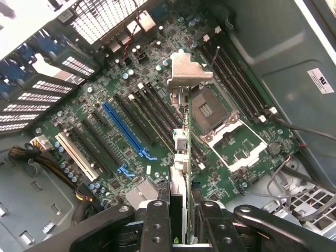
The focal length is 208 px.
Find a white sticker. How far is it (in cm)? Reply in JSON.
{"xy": [320, 79], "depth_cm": 21.2}
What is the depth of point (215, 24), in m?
0.307
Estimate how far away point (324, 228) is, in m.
0.271
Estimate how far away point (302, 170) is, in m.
0.350
